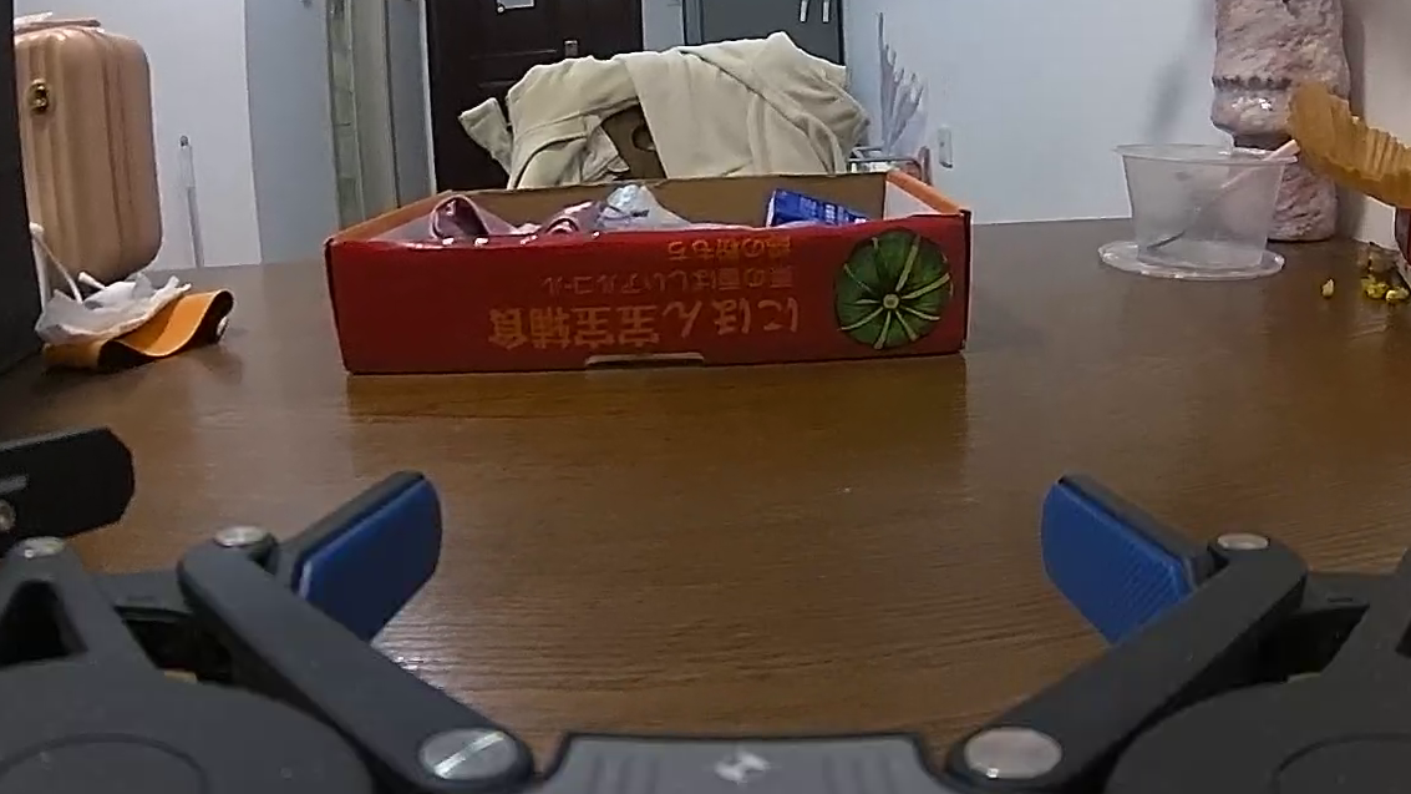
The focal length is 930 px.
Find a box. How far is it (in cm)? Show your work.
Location: (752, 296)
Endpoints: (330, 287), (969, 261)
Apparent size = √((969 − 330)² + (287 − 261)²) = 640 px
True size ≈ 32.1 cm
Distance = focal length × true size ÷ apparent size = 930 × 32.1 ÷ 640 = 46.6 cm
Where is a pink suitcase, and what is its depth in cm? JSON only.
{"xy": [81, 81], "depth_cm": 60.0}
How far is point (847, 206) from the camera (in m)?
0.652
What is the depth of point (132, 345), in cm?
48.4
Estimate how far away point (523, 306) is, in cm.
44.0
